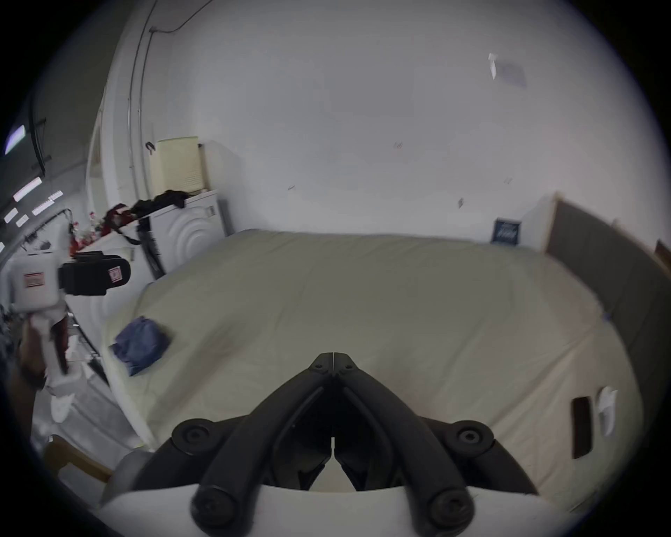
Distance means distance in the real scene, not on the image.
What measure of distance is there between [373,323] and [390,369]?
0.439 ft

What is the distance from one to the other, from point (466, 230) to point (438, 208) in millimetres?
202

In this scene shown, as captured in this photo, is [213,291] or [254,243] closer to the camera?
[213,291]

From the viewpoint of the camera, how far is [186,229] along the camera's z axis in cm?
102.2

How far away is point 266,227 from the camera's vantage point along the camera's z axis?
1.36 meters

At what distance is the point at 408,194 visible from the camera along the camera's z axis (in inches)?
37.62

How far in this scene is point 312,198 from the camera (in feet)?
3.75

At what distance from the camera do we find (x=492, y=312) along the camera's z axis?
0.42 metres

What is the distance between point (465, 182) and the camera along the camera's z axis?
81.4cm

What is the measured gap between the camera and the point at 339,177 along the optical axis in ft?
3.39

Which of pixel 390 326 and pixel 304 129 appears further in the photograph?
pixel 304 129

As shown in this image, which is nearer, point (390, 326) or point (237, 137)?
point (390, 326)

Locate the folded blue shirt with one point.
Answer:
(139, 344)

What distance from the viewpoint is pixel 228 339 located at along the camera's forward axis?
439 millimetres

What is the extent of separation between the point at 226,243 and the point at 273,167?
56.1cm

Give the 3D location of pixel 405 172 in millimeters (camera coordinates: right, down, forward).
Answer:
(359, -493, 905)

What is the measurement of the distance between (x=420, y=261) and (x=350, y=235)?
43.6cm

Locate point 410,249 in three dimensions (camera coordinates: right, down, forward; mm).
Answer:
(319, -83, 811)
